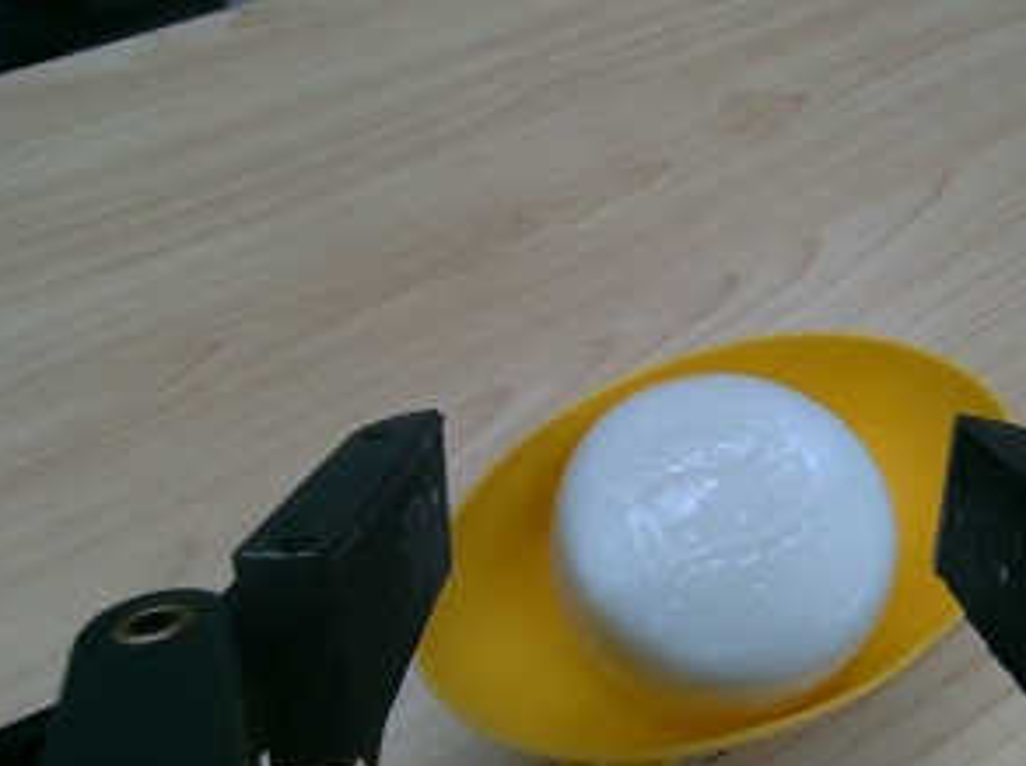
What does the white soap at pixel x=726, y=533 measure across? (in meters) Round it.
My estimate is 0.06 m.
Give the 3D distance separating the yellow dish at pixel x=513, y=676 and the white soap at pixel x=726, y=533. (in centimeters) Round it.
About 5 cm apart.
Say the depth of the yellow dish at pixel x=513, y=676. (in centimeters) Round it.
Around 14 cm.
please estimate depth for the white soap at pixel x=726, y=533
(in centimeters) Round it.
Estimated at 14 cm.
